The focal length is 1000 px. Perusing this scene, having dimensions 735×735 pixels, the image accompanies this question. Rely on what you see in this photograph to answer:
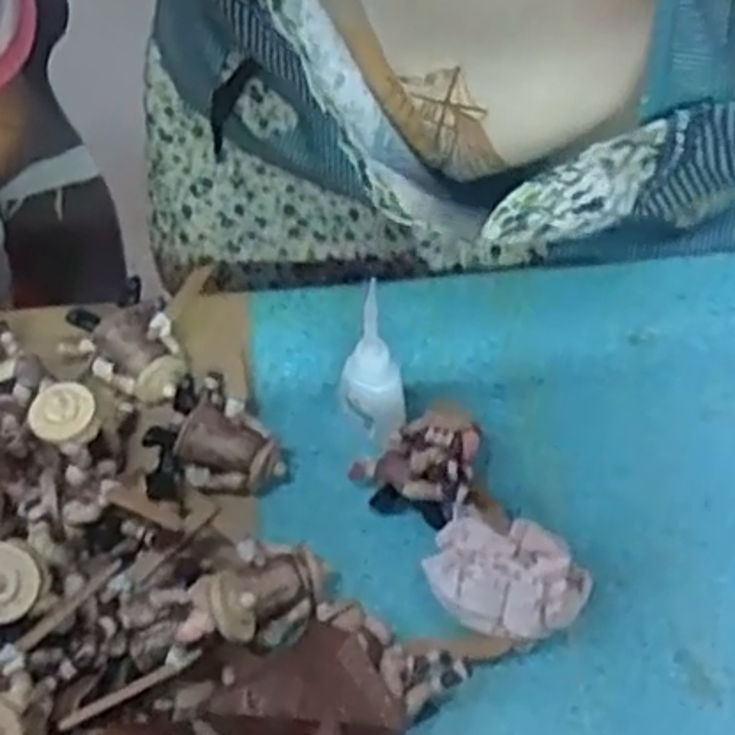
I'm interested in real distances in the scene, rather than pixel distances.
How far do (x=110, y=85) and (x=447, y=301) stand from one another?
505 millimetres

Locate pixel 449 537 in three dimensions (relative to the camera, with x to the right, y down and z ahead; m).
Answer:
(0.035, 0.072, 0.423)

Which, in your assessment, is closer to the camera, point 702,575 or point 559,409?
point 702,575

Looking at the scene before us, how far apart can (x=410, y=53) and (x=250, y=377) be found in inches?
10.04

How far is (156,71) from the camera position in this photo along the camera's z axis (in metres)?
0.586

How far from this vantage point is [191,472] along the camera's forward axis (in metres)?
0.448

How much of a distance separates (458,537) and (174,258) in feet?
1.061

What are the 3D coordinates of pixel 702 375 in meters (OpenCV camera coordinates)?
(0.168, 0.004, 0.501)

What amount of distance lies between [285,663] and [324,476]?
120 millimetres

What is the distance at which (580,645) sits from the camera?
1.393 feet

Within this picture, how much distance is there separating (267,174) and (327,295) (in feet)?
0.364

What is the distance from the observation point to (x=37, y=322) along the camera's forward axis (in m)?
0.509

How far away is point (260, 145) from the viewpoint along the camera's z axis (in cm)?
54.8

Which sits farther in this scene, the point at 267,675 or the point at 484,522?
the point at 484,522

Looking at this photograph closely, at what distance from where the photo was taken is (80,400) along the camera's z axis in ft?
1.405

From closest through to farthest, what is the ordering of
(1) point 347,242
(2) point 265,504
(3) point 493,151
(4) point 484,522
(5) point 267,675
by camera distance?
(3) point 493,151, (5) point 267,675, (4) point 484,522, (2) point 265,504, (1) point 347,242

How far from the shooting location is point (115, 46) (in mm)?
888

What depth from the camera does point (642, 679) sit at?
16.42 inches

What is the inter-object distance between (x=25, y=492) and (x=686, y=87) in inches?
12.78

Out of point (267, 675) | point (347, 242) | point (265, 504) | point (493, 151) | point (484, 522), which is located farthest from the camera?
point (347, 242)

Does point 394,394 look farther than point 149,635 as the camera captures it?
Yes

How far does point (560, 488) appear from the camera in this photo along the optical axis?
464 mm

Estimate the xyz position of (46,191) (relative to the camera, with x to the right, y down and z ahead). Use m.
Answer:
(-0.289, -0.159, 0.904)
